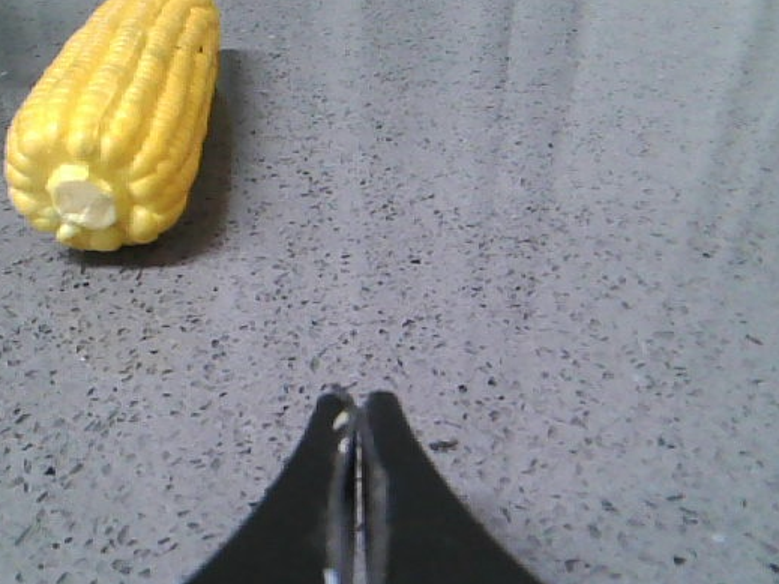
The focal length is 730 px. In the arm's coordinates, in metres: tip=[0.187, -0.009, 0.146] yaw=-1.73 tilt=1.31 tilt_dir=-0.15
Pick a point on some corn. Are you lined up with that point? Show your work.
Corn: pixel (117, 104)
Where the gripper would land if it went straight down: (366, 581)
Offset right in the image ≈ -0.063 m
Offset up in the image ≈ 0.109 m
Image right, in the arm's axes = (cos(yaw), sin(yaw)) = (cos(-1.73), sin(-1.73)) = (-0.159, -0.987)
Image up, in the arm's axes = (-sin(yaw), cos(yaw)) = (0.987, -0.159)
Move = offset right × image right + offset up × image up = -0.063 × (-0.159, -0.987) + 0.109 × (0.987, -0.159) = (0.118, 0.045) m
New position = tip + move = (0.187, -0.009) + (0.118, 0.045) = (0.305, 0.036) m
Distance to move = √(0.118² + 0.045²) = 0.126 m
Lined up (within 0.02 m)? 0.126 ≥ 0.02, so no
